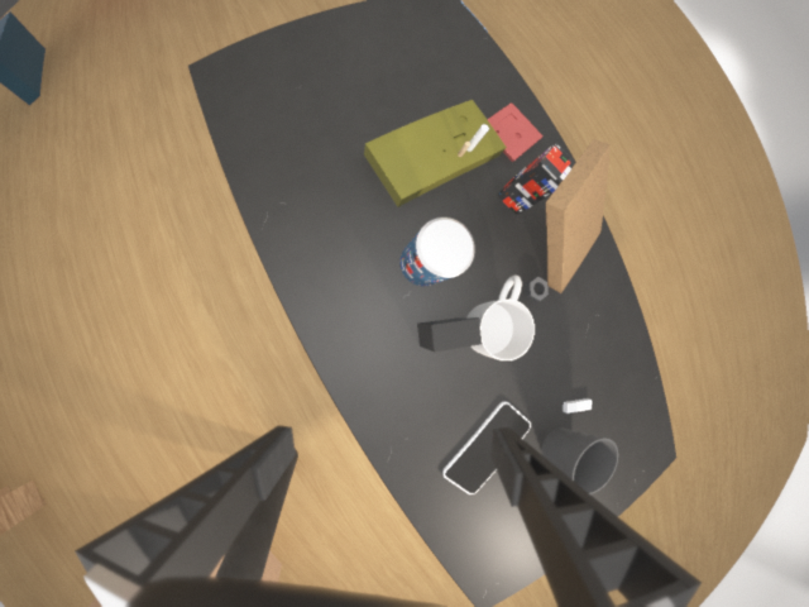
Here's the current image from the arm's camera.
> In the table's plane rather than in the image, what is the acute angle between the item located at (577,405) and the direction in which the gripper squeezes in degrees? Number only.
1
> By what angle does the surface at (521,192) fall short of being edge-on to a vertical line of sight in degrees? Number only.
0
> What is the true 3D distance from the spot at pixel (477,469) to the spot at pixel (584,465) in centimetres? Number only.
18.1
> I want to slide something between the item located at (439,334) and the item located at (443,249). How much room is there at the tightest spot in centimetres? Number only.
4.9
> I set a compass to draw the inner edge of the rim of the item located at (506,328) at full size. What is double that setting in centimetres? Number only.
7.7
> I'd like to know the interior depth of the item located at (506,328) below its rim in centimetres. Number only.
5.8
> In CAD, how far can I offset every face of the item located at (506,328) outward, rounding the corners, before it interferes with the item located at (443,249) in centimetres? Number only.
6.3
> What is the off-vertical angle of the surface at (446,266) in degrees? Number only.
88
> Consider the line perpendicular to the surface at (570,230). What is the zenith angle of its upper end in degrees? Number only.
50
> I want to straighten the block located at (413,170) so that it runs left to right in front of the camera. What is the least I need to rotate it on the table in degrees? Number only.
32
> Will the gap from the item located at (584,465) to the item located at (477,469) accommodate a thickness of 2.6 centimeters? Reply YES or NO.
YES
